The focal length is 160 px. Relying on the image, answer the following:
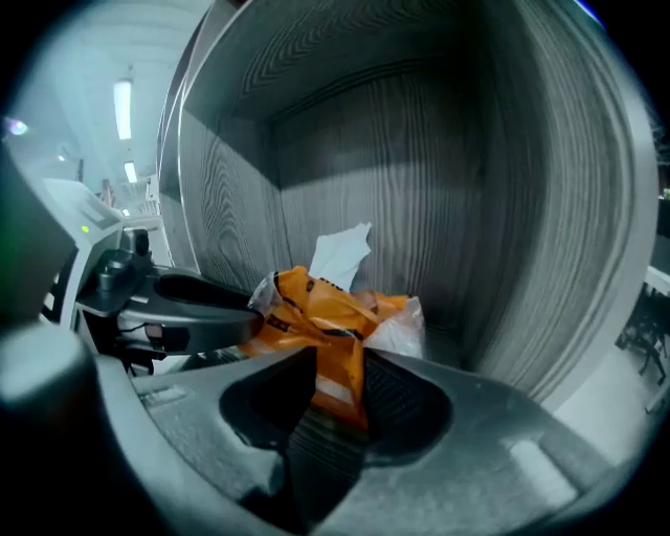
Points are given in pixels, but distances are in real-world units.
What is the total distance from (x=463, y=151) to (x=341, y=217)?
13.4 centimetres

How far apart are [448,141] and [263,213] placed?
0.224 m

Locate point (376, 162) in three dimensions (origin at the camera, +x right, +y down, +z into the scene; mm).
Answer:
(38, -103, 134)

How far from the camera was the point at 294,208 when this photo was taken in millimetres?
208

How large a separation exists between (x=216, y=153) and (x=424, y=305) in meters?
0.288

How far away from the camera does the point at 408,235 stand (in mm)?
142

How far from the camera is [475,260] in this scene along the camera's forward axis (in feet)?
0.365

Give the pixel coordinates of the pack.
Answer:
(319,308)

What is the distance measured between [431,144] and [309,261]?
197 millimetres

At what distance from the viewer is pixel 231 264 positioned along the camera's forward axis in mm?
173

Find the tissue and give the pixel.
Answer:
(340, 257)

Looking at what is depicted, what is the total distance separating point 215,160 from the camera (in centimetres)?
13.1

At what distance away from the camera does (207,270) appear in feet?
0.487

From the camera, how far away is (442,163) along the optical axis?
4.10 inches

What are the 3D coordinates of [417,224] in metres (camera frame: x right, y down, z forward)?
(0.074, -0.041, 0.134)

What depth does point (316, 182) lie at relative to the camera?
0.176 metres

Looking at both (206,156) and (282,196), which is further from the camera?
(282,196)

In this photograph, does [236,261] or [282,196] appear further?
[282,196]
